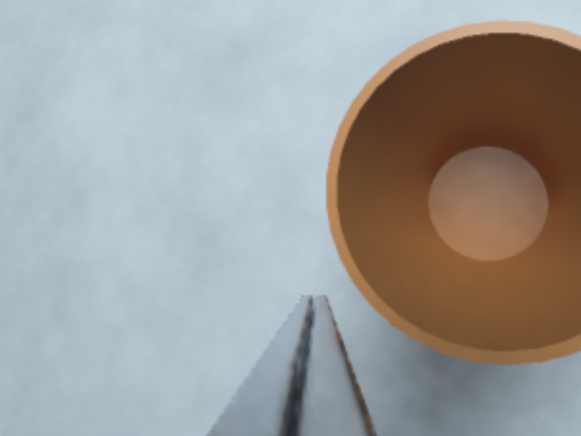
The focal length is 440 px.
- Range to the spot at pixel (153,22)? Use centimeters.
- 27.3 centimeters
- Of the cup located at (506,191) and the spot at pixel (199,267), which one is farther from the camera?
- the spot at pixel (199,267)
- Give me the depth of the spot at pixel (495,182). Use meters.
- 0.187 meters
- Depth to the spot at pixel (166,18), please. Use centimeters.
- 26.9 centimeters
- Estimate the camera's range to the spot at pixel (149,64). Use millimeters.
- 273 millimeters
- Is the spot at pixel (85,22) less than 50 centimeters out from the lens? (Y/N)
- Y
